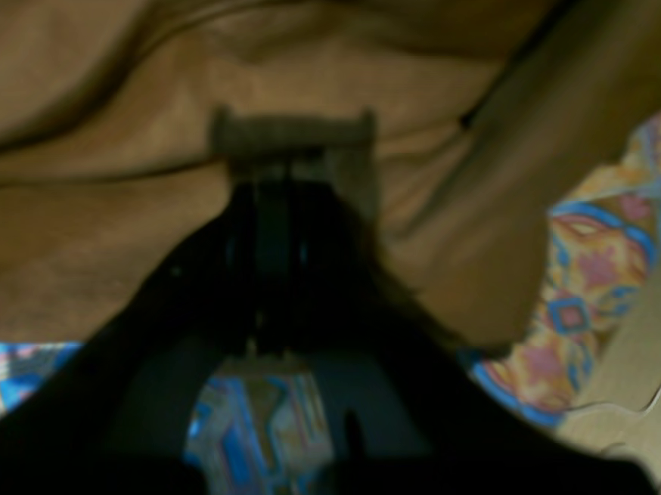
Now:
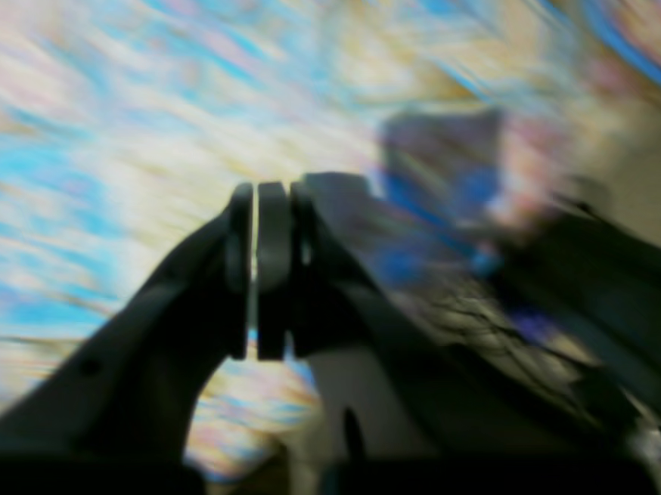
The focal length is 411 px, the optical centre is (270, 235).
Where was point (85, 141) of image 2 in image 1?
out of view
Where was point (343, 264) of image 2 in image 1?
on the gripper
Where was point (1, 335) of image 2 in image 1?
out of view
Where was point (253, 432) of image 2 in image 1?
out of view
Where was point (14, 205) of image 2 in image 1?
out of view
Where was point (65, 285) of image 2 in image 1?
out of view
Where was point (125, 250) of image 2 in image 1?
out of view
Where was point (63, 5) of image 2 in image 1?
out of view
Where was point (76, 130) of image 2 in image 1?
out of view
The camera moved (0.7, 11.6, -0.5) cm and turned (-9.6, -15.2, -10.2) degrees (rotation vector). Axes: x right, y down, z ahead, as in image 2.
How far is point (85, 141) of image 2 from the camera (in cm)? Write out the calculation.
Match in image 1: out of view, so can't triangulate
Estimated depth ≈ 18.7 cm
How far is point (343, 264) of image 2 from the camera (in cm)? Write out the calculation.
Match in image 1: it moves with the camera, so can't triangulate
Estimated depth ≈ 8.7 cm
